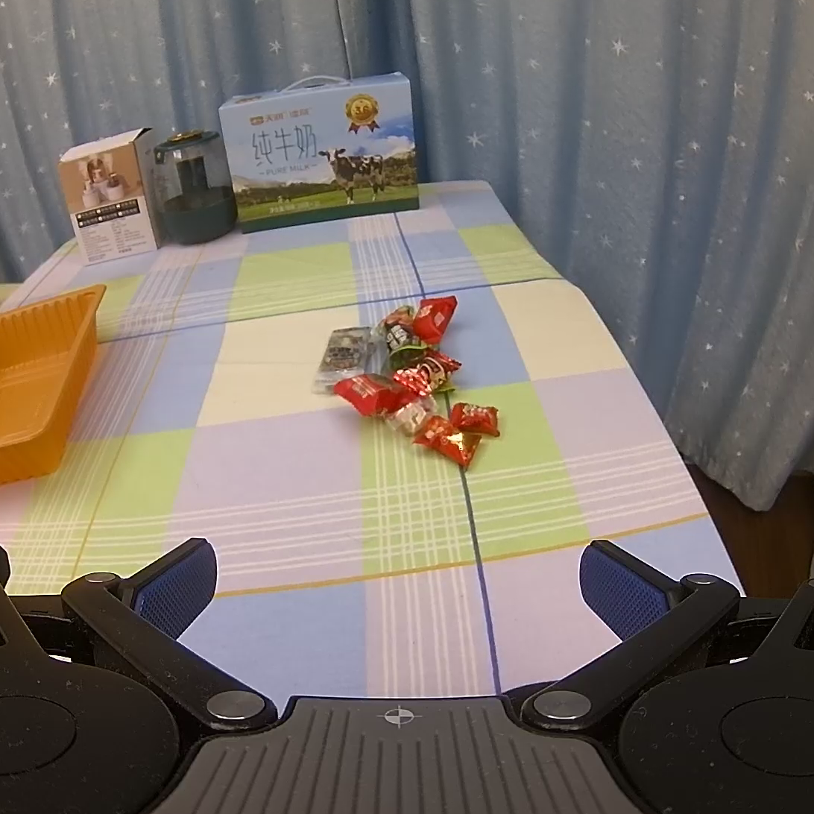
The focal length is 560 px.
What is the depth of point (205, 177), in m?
0.748
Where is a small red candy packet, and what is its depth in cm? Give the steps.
Position in the image: (472, 417)
Edges: (449, 415), (497, 422)
Span in pixels = √((497 − 449)² + (422 − 415)²) = 49 px
Actual span ≈ 3.8 cm
Depth = focal length × actual span ÷ span in pixels = 560 × 3.8 ÷ 49 = 43.4 cm
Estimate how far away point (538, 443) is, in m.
0.425
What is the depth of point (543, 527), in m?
0.363
